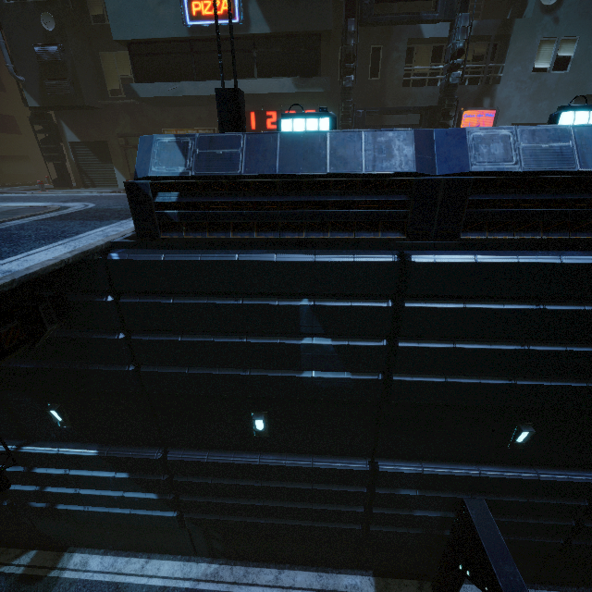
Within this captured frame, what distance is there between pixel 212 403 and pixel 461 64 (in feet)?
54.1

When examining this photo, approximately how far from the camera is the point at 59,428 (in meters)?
8.60

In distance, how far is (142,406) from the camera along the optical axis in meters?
7.98

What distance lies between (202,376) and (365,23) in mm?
15260

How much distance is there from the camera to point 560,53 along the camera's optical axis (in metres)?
13.8

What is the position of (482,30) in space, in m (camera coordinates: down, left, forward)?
(-12.21, -8.58, 13.63)

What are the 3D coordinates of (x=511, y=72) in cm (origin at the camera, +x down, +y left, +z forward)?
(-1071, -1031, 1420)

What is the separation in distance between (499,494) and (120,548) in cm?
1337

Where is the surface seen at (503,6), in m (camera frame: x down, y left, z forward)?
(-14.98, -10.76, 15.34)

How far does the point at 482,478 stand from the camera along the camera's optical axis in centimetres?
796

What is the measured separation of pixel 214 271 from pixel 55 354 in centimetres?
472

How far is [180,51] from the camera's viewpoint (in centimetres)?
1257

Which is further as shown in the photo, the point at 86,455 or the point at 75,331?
the point at 86,455

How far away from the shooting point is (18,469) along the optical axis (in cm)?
928

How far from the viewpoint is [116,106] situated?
52.4 feet

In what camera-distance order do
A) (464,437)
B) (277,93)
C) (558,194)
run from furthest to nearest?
(277,93) → (464,437) → (558,194)

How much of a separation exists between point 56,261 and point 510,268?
803 centimetres

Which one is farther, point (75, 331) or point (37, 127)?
point (37, 127)

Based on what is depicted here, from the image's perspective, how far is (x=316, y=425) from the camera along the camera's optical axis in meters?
7.83

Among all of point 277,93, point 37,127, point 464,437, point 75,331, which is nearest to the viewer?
point 75,331

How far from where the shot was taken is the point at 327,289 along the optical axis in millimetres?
5918

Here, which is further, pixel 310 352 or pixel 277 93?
pixel 277 93

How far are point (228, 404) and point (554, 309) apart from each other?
753cm
